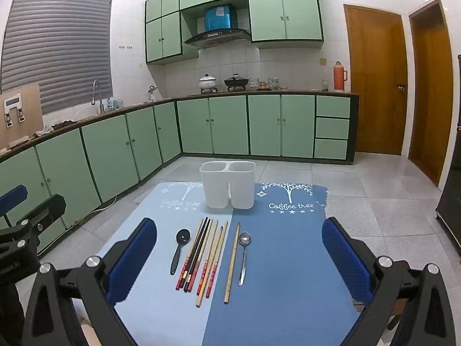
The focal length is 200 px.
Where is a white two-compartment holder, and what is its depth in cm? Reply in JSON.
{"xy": [221, 176], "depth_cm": 54.2}
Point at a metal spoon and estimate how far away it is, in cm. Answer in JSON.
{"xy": [245, 238], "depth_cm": 45.3}
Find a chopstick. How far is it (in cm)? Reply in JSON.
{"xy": [234, 250], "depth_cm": 41.8}
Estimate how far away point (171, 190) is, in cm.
70.1
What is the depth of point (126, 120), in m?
1.629
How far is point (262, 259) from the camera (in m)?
0.392
